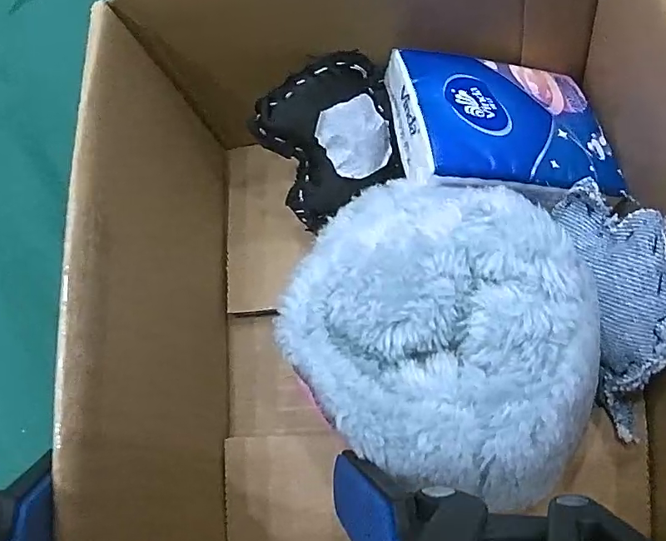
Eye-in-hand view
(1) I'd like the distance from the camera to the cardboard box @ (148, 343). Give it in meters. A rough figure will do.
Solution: around 0.16 meters
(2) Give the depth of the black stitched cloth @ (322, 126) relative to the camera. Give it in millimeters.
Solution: around 188 millimeters
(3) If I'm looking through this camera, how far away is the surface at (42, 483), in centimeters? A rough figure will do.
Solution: around 11 centimeters
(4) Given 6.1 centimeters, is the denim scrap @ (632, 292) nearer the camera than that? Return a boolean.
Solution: false
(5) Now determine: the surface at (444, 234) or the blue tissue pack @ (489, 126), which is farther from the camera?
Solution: the blue tissue pack @ (489, 126)
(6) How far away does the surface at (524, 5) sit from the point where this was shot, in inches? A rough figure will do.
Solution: around 7 inches
